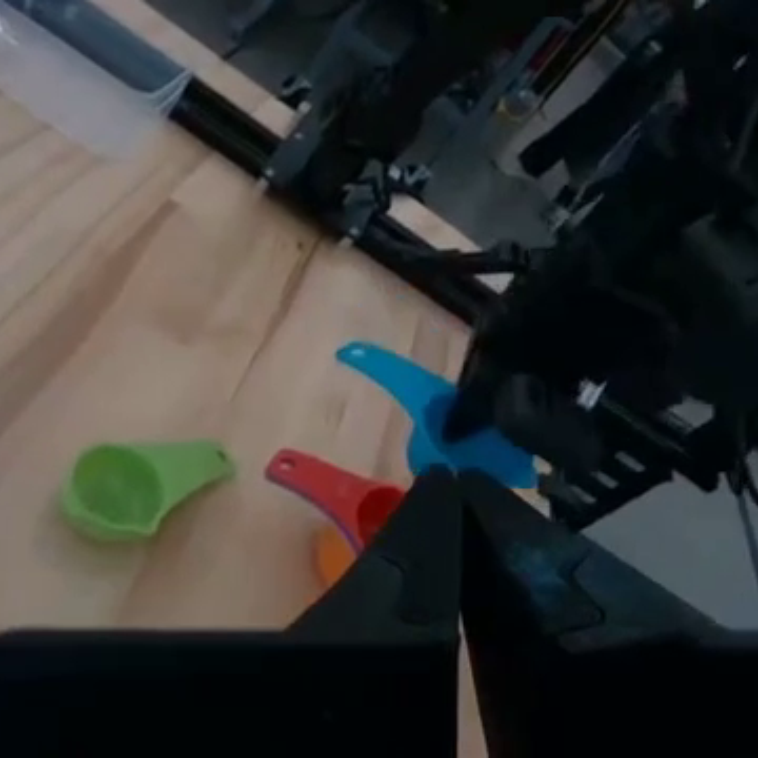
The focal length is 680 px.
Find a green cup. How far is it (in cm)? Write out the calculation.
Pixel: (135, 481)
Opposite edges: (61, 495), (198, 489)
Size in pixels = √((198 - 61)² + (495 - 489)²) = 137 px
Physical size ≈ 8.4 cm
Distance = focal length · physical size / size in pixels = 680 · 8.4 / 137 = 41.7 cm
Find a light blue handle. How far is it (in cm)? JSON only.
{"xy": [422, 390], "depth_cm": 41.1}
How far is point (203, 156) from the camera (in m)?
0.70
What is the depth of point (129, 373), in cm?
49.7
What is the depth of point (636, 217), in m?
0.31
